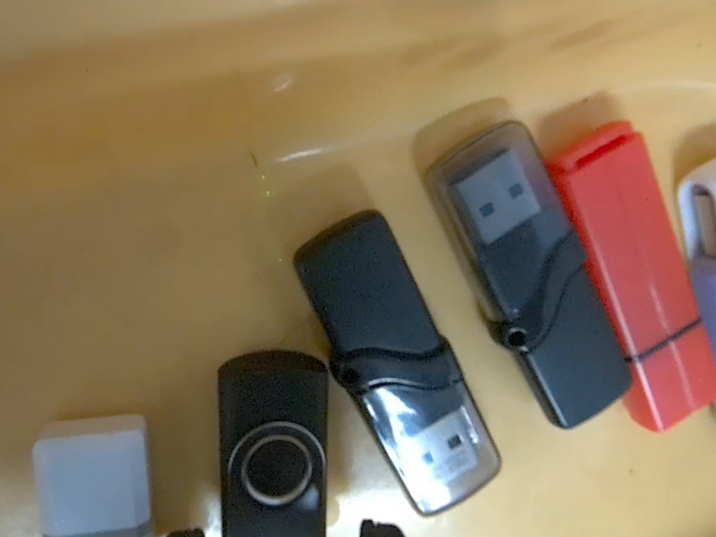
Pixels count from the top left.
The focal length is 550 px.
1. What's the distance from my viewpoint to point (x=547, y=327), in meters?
about 0.108m
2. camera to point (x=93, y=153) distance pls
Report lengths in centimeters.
about 8.0cm
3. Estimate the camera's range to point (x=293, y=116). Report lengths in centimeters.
about 8.8cm
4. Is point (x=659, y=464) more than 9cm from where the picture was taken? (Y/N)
Y
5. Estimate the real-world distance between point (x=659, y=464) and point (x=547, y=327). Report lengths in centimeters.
about 4.3cm
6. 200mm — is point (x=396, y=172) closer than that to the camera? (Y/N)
Y
